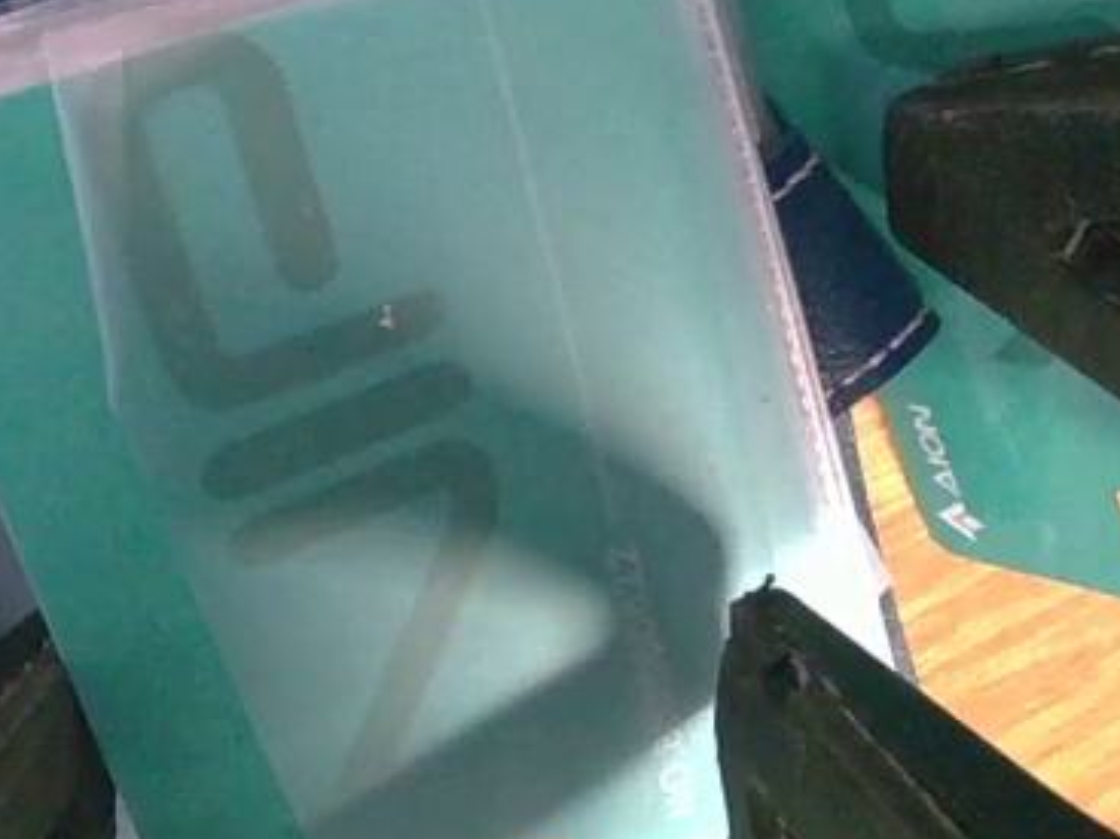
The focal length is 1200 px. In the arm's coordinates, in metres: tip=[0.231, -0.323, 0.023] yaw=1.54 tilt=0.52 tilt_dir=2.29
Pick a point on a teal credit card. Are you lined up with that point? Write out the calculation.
Teal credit card: pixel (364, 331)
Where the gripper would land: (420, 673)
Offset right in the image ≈ -0.006 m
Offset up in the image ≈ 0.030 m
Image right, in the arm's axes = (cos(yaw), sin(yaw)) = (cos(1.54), sin(1.54)) = (0.031, 1.000)
Image up, in the arm's axes = (-sin(yaw), cos(yaw)) = (-1.000, 0.031)
Move = offset right × image right + offset up × image up = -0.006 × (0.031, 1.000) + 0.030 × (-1.000, 0.031) = (-0.030, -0.005) m
Goal = tip + move = (0.231, -0.323) + (-0.030, -0.005) = (0.201, -0.328) m
Distance to move = √((-0.030)² + (-0.005)²) = 0.030 m
Lined up (within 0.02 m)? 0.030 ≥ 0.02, so no
